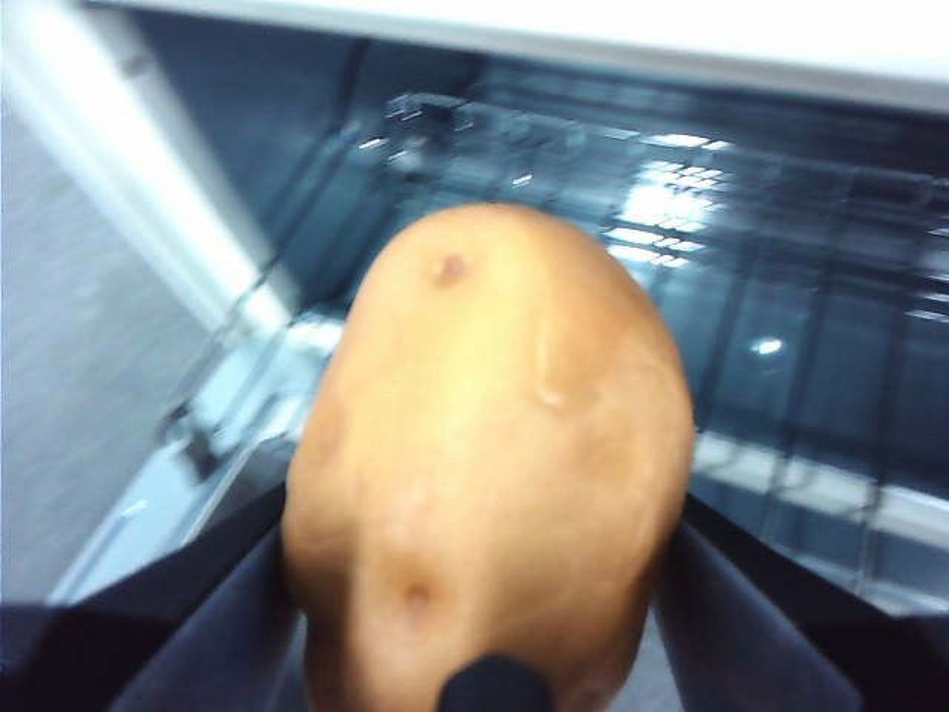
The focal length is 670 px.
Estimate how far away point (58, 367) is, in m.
0.333
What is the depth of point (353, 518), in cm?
8.2
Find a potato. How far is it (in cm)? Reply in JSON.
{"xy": [490, 459], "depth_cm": 7.8}
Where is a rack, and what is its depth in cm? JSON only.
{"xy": [801, 224], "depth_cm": 26.7}
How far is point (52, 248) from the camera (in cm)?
37.9
